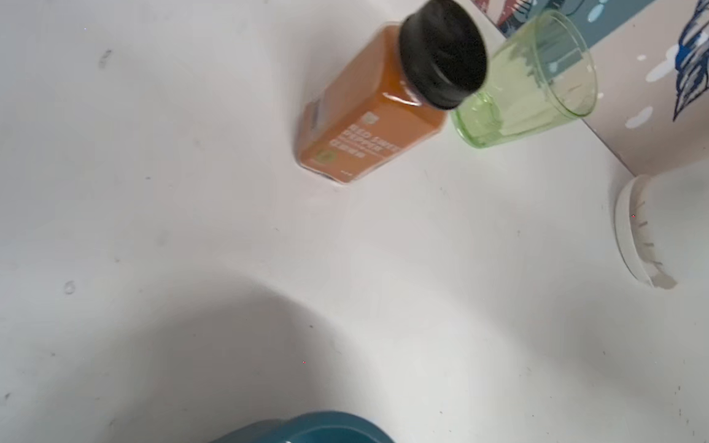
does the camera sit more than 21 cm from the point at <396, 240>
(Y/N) Y
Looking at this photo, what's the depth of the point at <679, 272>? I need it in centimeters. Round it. around 46 cm
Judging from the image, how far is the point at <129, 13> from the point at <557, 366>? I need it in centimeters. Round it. around 40 cm
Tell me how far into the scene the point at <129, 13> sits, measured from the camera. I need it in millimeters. around 221 mm
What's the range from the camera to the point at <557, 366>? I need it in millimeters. around 372 mm
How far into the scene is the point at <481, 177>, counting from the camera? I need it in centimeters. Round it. around 37 cm
